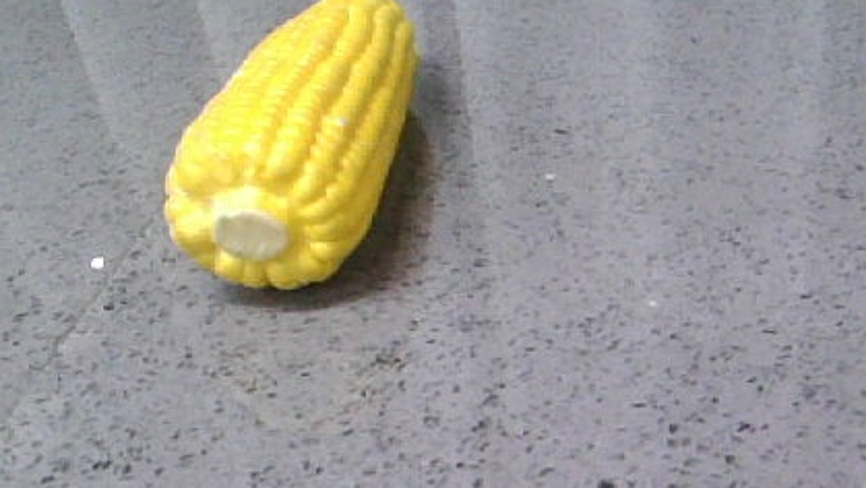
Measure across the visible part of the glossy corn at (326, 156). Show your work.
True size ≈ 5.3 cm
Edges: (232, 78), (382, 203)
Size in the image = √((382 - 232)² + (203 - 78)²) = 195 px
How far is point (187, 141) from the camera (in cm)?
25.6
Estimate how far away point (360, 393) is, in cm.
23.3
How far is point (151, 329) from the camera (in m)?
0.261
